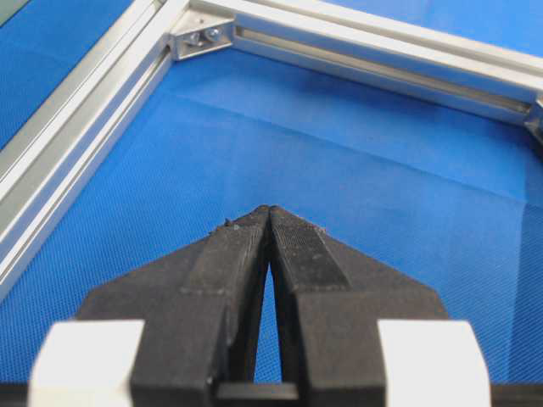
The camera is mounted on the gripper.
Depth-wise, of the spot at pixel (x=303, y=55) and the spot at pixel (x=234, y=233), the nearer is the spot at pixel (x=234, y=233).
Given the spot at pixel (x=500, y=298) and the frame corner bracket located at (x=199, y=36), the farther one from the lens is the frame corner bracket located at (x=199, y=36).
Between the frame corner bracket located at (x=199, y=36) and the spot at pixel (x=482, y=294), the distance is 22 cm.
